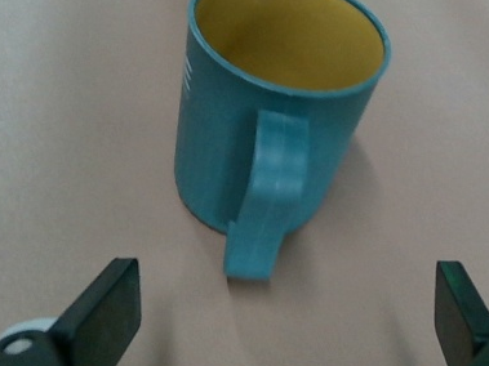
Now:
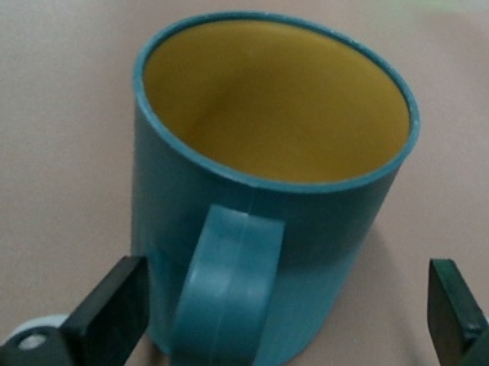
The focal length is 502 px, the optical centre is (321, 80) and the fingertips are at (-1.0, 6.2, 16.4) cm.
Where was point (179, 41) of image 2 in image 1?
out of view
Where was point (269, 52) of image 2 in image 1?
[282, 0]
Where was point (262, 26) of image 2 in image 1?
out of view
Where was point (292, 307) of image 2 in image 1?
[308, 180]
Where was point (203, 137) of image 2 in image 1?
[237, 62]
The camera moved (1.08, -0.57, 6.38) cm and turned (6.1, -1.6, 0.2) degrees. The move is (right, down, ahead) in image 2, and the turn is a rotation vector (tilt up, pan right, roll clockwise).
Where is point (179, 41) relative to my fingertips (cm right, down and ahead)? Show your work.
Same point in image 1: out of view, so can't triangulate
Estimated depth: about 15.5 cm
Right of the camera = (x - centre x) * depth / focal length = (179 - 321) * 15.5 / 502 = -4.4 cm
Down from the camera = (y - centre y) * depth / focal length = (41 - 80) * 15.5 / 502 = -1.2 cm
Offset = (right, down, depth) - fingertips = (-4.4, -1.2, 15.5) - (-1.0, 6.2, 16.4) = (-3.4, -7.4, -0.9) cm
Between the fingers? no
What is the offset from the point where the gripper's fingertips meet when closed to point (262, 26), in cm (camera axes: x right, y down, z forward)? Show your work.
Same point in image 1: out of view, so can't triangulate
Estimated depth: about 16.9 cm
Right of the camera = (x - centre x) * depth / focal length = (262 - 321) * 16.9 / 502 = -2.0 cm
Down from the camera = (y - centre y) * depth / focal length = (26 - 80) * 16.9 / 502 = -1.8 cm
Offset = (right, down, depth) - fingertips = (-2.0, -1.8, 16.9) - (-1.0, 6.2, 16.4) = (-1.0, -8.0, 0.5) cm
Between the fingers? no
